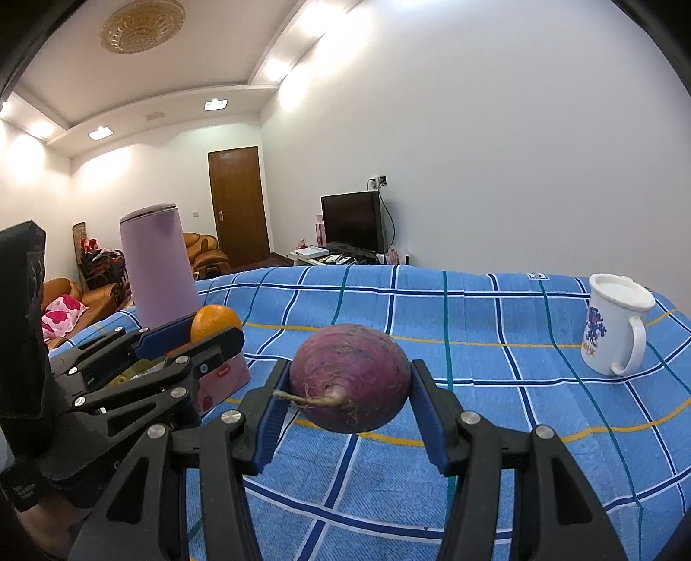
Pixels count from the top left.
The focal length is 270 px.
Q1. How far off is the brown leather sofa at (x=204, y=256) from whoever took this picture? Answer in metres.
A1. 3.207 m

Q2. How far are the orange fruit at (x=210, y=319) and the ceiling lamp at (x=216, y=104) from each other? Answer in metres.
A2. 4.445 m

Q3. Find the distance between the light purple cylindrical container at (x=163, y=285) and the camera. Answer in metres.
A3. 0.372 m

